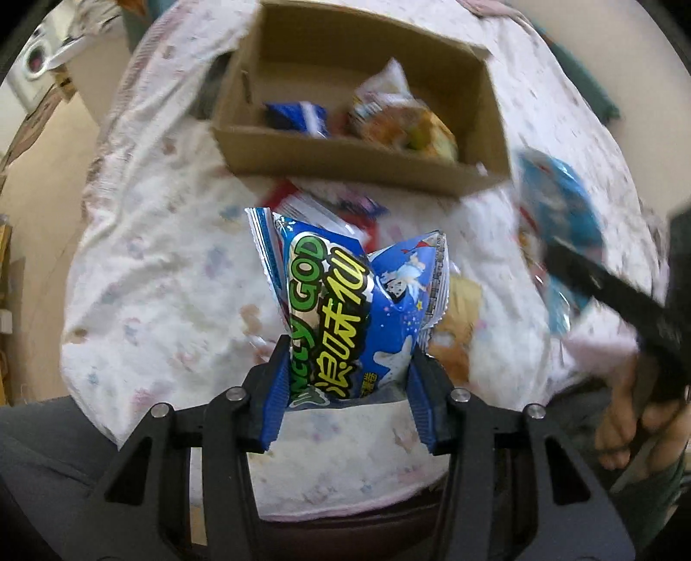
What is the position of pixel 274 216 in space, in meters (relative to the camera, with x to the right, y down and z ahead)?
(-0.029, -0.024, 0.102)

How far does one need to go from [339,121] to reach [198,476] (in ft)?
1.305

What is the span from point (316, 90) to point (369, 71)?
84 millimetres

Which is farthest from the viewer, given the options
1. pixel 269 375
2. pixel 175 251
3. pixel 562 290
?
pixel 175 251

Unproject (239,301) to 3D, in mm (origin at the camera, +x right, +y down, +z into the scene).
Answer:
(-92, 21, 214)

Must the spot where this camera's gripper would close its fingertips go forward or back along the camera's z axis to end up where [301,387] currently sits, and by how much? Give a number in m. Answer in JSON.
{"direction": "back", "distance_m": 0.028}

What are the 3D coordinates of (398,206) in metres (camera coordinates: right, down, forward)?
(0.056, -0.077, 0.277)

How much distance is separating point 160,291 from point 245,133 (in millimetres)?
157

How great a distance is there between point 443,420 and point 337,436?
6.20 inches

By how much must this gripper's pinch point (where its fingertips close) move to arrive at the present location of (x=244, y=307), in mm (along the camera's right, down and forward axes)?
(-88, -8, 83)

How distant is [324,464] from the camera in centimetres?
17.8

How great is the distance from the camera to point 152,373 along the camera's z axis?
175 millimetres

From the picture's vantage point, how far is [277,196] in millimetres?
236

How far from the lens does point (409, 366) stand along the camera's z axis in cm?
10.1

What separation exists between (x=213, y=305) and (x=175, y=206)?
108mm

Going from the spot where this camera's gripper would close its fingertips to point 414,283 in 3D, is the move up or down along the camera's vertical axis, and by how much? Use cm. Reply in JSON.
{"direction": "up", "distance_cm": 3.2}

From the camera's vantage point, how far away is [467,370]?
0.226m

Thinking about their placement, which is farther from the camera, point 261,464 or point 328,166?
point 328,166

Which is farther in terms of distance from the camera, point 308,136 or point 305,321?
point 308,136

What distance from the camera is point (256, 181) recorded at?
244 millimetres

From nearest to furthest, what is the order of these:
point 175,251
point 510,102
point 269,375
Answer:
1. point 269,375
2. point 175,251
3. point 510,102

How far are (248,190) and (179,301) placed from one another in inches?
4.90

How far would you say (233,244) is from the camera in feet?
0.733

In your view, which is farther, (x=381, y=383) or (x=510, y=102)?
(x=510, y=102)

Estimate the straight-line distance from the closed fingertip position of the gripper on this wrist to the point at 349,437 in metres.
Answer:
0.117

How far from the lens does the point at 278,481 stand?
0.546 feet

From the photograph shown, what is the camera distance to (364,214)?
0.760ft
